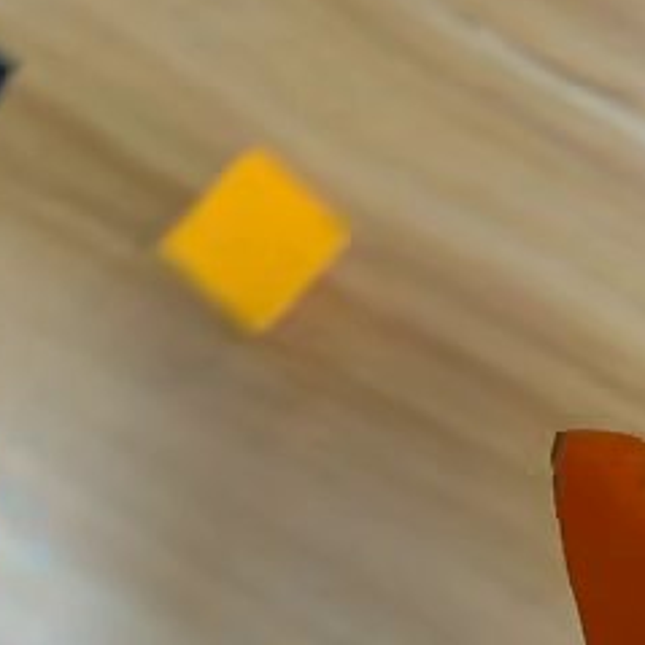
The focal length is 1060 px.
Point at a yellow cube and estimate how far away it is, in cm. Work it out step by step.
Position in the image: (260, 238)
Endpoints: (207, 295), (303, 189)
Span in pixels = √((303 − 207)² + (295 − 189)²) = 143 px
Physical span ≈ 4.1 cm
Distance from the camera = focal length × physical span / span in pixels = 1060 × 4.1 / 143 = 30.4 cm
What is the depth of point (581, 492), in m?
0.142
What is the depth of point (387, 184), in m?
0.341
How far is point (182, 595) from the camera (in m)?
0.333
